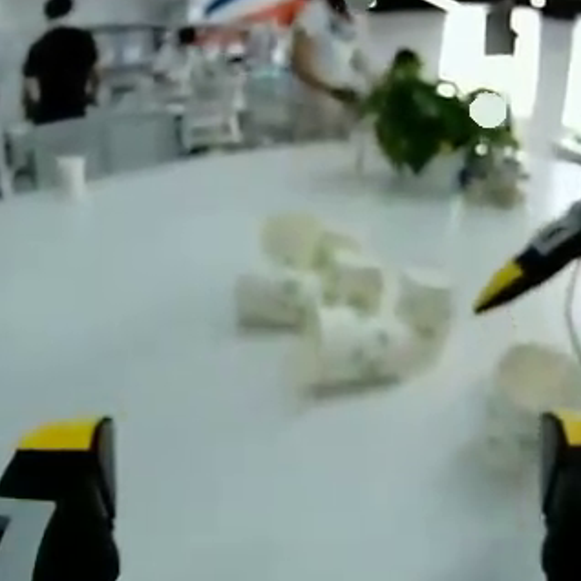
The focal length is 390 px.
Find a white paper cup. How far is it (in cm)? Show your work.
Position in the image: (274, 298)
Opposite edges: (234, 298), (318, 298)
Size in the image = 318 - 234 = 84 px
True size ≈ 8.6 cm
Distance = focal length * true size / size in the image = 390 * 8.6 / 84 = 39.9 cm
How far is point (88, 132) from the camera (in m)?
0.932
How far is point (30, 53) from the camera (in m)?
1.580
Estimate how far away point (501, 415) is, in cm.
22.9
